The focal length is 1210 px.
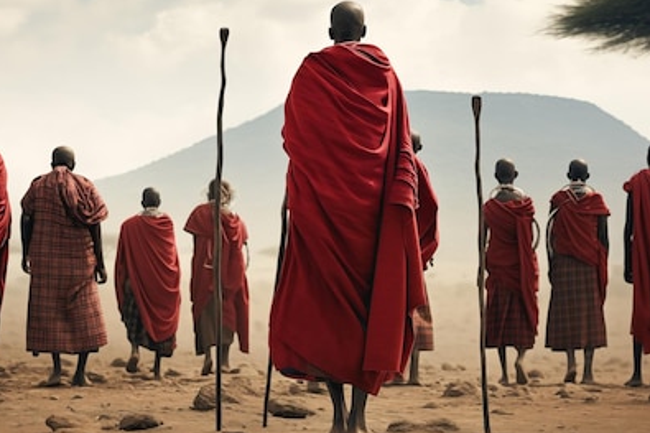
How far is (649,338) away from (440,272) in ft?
189

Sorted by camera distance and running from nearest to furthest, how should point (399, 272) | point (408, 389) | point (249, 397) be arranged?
point (399, 272) < point (249, 397) < point (408, 389)

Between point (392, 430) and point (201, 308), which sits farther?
point (201, 308)

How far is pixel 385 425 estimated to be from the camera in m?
8.06

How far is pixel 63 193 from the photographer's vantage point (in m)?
10.8

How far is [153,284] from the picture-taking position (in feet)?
42.4

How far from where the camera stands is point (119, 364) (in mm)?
14364

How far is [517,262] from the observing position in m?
12.5

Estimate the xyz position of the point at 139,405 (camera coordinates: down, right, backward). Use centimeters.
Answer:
(144, -141, -927)

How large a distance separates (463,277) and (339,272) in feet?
196

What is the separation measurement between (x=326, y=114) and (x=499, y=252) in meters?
6.05

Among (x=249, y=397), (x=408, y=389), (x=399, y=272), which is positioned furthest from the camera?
(x=408, y=389)

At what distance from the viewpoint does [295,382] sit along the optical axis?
1209 cm

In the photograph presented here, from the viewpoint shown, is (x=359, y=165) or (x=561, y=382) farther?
(x=561, y=382)

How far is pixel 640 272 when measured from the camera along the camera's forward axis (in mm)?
11724

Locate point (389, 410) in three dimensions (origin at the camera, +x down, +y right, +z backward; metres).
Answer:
(1.46, 0.48, -9.14)

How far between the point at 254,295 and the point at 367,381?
143 feet

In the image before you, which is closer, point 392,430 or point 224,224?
point 392,430

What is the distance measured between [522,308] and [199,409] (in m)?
4.80

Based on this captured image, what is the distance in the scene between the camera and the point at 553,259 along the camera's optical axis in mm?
12502

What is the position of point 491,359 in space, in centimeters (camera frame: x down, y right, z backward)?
(249, 289, -2109)

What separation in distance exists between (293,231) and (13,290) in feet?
148

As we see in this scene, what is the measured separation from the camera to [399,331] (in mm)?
6678
